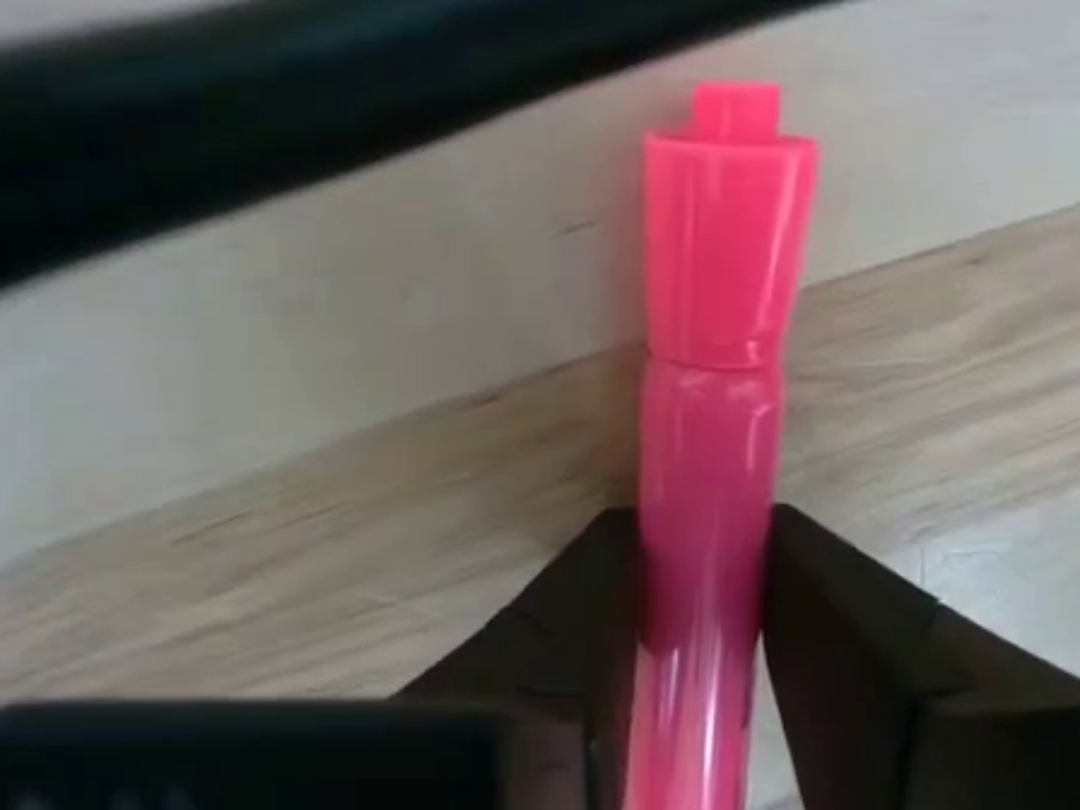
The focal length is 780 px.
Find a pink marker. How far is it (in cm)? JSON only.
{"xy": [729, 172], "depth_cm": 7.0}
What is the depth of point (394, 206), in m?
0.072
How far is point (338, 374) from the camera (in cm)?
7.7
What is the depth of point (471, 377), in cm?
7.9
